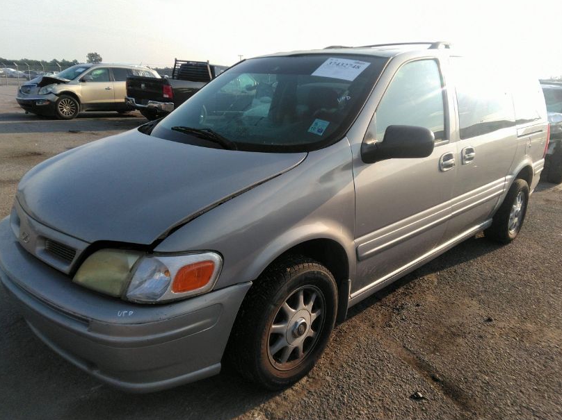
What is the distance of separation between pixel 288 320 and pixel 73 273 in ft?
3.40

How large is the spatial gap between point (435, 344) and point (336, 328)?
0.63 meters

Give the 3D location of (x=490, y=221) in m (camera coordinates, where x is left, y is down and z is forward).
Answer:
(-1.97, 0.10, 4.20)

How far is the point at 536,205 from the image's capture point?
6.30 metres

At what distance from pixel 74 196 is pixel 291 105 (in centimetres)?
139

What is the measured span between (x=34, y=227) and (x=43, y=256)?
178 millimetres

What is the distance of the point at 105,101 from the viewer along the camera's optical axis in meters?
13.6

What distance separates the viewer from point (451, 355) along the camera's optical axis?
2.72 meters

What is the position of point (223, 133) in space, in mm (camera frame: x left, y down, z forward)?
(347, -462, 2692)

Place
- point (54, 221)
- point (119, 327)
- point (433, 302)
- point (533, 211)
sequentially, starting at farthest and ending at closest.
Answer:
point (533, 211)
point (433, 302)
point (54, 221)
point (119, 327)

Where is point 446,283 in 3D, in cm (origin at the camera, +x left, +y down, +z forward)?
(-137, 61, 368)

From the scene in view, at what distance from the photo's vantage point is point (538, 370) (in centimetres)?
261

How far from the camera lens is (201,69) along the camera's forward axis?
504 inches

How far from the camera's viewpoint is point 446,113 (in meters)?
3.12

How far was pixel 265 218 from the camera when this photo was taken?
2041 millimetres

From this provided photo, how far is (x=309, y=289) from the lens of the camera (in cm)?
235

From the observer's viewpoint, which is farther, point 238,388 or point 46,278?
point 238,388

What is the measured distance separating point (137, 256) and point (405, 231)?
1.76m

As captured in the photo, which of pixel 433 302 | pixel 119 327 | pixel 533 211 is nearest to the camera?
pixel 119 327

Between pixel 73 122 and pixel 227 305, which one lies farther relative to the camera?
pixel 73 122

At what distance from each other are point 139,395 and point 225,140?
145cm

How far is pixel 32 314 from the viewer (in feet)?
6.53

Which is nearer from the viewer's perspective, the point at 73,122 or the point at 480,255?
the point at 480,255
